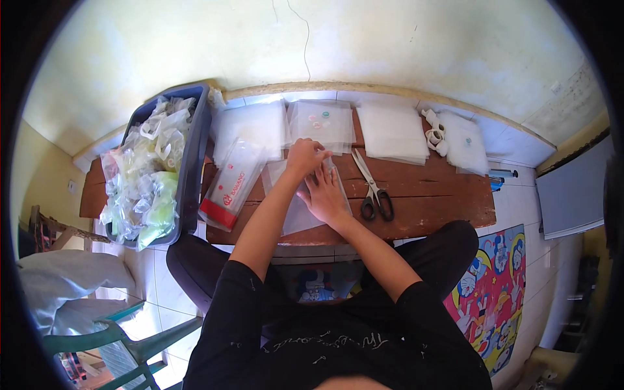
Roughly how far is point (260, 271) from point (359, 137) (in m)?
0.452

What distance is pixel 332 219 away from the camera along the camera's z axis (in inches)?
18.32

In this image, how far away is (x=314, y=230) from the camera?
505 mm

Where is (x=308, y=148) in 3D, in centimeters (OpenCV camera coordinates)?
(-1.4, -12.7, 45.8)

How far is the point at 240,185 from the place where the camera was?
1.681ft

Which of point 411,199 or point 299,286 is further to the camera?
point 299,286

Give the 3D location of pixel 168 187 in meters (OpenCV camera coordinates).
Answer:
(-0.329, -0.033, 0.358)

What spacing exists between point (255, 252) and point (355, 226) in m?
0.225

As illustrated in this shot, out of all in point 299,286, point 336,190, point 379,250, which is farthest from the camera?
point 299,286

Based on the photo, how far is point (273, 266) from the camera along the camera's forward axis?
0.739m

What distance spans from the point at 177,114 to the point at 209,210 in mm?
307

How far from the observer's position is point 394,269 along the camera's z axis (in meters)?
0.344

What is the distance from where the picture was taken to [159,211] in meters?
0.344

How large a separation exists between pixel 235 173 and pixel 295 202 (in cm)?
18.5

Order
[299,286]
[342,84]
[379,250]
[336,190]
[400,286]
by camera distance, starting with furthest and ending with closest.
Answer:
1. [299,286]
2. [342,84]
3. [336,190]
4. [379,250]
5. [400,286]

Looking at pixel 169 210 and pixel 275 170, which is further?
pixel 275 170

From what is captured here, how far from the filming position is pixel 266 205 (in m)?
0.382

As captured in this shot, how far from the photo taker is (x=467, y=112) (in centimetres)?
57.5

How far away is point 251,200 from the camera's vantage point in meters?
0.517

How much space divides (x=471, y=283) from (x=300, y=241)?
0.939 metres

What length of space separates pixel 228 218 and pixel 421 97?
0.751 meters

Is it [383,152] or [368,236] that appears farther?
[383,152]

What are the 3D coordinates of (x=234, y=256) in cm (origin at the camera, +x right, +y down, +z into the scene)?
(-14.1, 9.5, 32.0)
